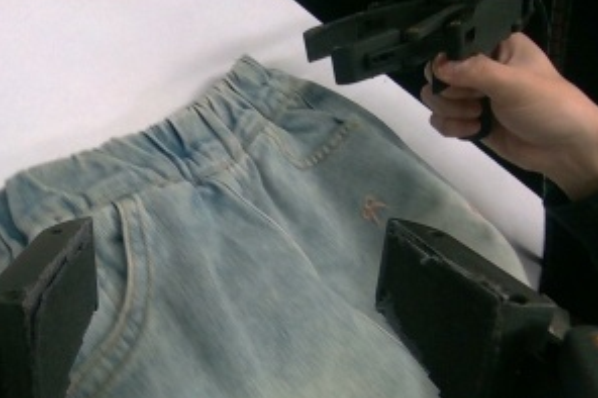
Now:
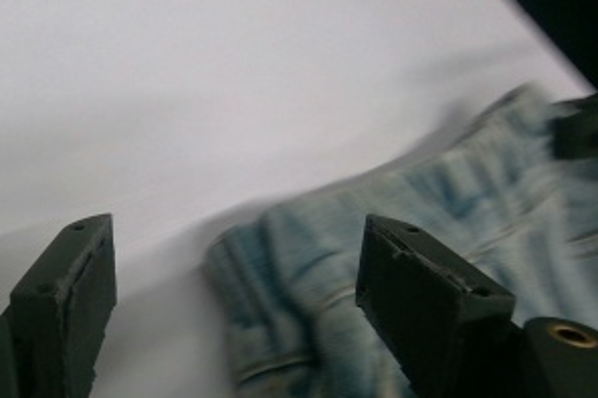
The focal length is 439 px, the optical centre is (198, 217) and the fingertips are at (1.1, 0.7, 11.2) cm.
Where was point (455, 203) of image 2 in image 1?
[185, 148]
